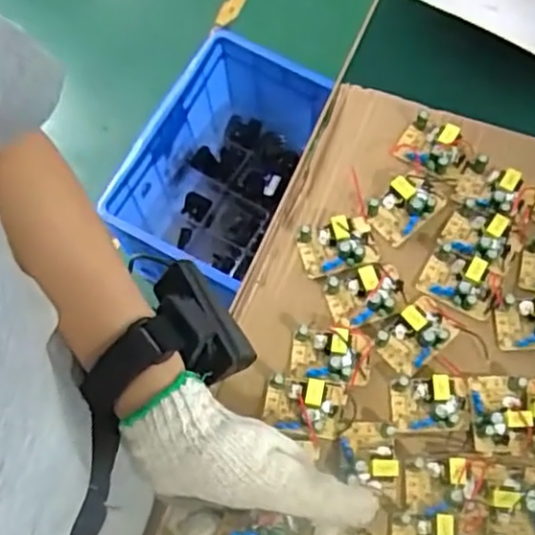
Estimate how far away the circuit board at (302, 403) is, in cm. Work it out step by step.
Opposite edges: (262, 408), (354, 408)
Actual size: about 5.9 cm
Apparent size = 354 - 262 = 92 px
Focal length: about 660 px
Distance from the camera = focal length * actual size / apparent size = 660 * 5.9 / 92 = 42.3 cm
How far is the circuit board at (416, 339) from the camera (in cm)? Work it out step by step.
Opposite edges: (384, 363), (439, 312)
Actual size: about 4.9 cm
Apparent size = sqrt((439 - 384)^2 + (363 - 312)^2) = 75 px
Distance from the camera = focal length * actual size / apparent size = 660 * 4.9 / 75 = 43.1 cm
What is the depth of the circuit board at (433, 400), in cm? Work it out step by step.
Opposite edges: (389, 403), (467, 403)
Actual size: about 5.0 cm
Apparent size = 467 - 389 = 78 px
Distance from the camera = focal length * actual size / apparent size = 660 * 5.0 / 78 = 42.3 cm
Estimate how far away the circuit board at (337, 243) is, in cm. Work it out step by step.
Opposite edges: (299, 255), (371, 234)
Actual size: about 5.2 cm
Apparent size = sqrt((371 - 299)^2 + (255 - 234)^2) = 75 px
Distance from the camera = focal length * actual size / apparent size = 660 * 5.2 / 75 = 45.8 cm
